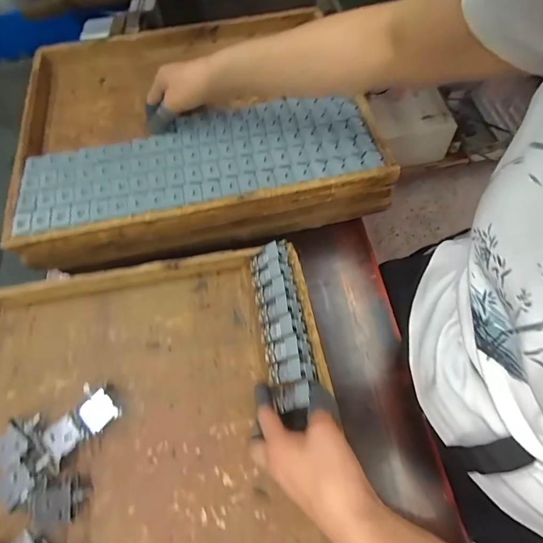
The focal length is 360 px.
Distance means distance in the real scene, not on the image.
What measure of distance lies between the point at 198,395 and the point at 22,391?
0.645ft

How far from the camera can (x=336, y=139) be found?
47.6 centimetres

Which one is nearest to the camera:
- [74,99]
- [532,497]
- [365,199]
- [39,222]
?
[532,497]

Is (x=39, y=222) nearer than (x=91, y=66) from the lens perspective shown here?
Yes

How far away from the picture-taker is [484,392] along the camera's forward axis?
30.9cm

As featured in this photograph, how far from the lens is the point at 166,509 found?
14.88 inches

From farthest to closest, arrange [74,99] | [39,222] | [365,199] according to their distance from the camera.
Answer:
[74,99]
[365,199]
[39,222]

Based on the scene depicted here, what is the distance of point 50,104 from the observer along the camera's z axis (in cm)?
53.8

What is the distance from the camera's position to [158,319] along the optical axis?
0.459m

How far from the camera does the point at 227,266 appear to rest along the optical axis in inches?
19.21

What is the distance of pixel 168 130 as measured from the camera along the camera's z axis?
490 millimetres

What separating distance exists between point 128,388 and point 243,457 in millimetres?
151

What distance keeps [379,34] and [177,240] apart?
1.111 feet

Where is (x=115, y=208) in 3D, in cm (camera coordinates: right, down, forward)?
(-19.0, -7.8, 43.5)

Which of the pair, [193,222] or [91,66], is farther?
[91,66]

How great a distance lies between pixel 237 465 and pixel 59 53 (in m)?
0.654

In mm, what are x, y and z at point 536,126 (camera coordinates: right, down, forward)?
(168, -92, 218)

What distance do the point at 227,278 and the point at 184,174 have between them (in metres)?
0.147

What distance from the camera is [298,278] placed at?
17.71 inches

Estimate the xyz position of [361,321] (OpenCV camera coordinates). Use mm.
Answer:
(119, 65, 474)

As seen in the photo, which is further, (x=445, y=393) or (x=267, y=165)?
(x=267, y=165)

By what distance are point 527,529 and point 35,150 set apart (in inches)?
27.54

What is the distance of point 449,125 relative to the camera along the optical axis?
3.607 ft
